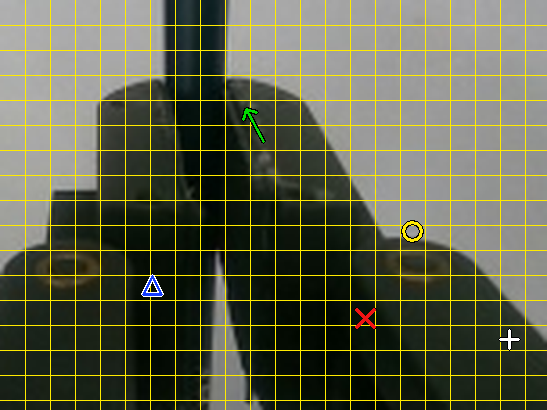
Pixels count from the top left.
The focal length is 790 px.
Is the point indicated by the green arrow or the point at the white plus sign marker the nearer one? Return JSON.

{"value": "point at the white plus sign marker"}

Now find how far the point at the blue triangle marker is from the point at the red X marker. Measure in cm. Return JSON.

{"value_cm": 2.0}

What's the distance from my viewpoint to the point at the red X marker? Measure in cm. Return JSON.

{"value_cm": 7.2}

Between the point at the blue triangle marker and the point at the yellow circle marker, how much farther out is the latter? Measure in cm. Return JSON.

{"value_cm": 9.0}

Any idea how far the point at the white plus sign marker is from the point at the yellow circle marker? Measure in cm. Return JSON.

{"value_cm": 10.0}

